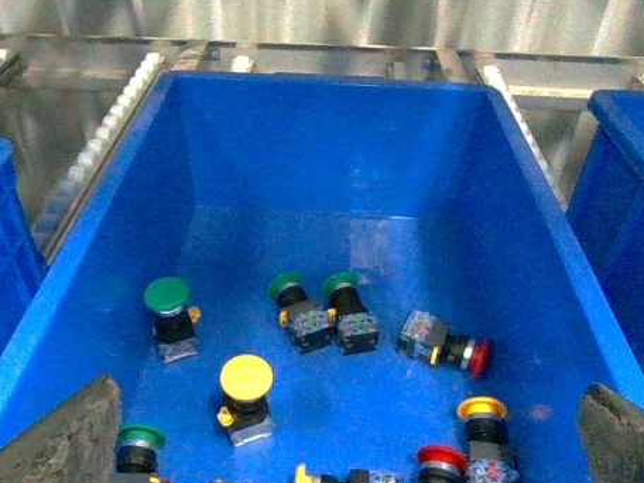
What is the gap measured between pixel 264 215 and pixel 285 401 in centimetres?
28.7

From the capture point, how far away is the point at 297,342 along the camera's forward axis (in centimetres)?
52.2

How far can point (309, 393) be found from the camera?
488 millimetres

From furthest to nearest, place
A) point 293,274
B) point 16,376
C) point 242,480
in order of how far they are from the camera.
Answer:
point 293,274 → point 242,480 → point 16,376

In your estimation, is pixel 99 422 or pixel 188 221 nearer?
pixel 99 422

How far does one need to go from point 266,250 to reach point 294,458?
275 millimetres

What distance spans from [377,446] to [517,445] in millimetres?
106

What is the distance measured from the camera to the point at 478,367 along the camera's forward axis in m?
0.50

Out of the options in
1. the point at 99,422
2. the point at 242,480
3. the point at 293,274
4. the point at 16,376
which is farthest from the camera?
the point at 293,274

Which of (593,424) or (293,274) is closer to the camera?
(593,424)

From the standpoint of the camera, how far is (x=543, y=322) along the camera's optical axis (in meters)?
0.41

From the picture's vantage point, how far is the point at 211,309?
0.57 metres

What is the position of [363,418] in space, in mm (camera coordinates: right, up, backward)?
(35, -149, -470)

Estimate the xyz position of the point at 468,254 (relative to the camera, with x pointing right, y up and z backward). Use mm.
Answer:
(157, -15, -615)

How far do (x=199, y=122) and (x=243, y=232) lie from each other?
0.450ft

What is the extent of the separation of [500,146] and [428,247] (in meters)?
0.15

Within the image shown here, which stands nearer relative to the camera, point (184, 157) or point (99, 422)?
point (99, 422)

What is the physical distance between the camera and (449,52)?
1.04m

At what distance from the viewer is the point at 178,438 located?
44.1 centimetres

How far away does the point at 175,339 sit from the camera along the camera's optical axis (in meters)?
0.50

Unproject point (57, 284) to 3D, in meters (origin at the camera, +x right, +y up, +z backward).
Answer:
(-0.162, -0.026, -0.335)

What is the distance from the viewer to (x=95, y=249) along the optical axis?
0.38 meters

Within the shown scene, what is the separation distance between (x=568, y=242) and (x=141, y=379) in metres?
0.36
